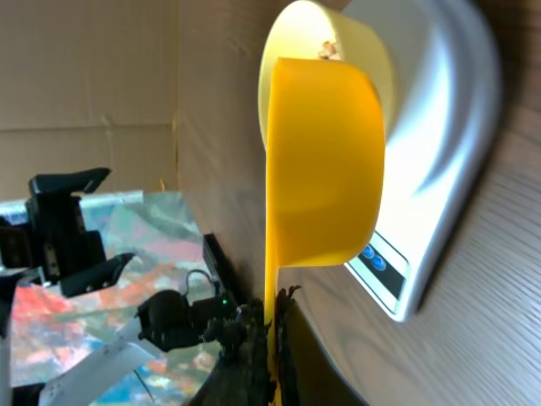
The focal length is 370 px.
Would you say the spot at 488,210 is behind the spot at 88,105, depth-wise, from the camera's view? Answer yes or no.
No

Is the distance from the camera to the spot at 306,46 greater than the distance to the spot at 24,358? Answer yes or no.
No

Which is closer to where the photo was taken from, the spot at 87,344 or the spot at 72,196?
spot at 72,196

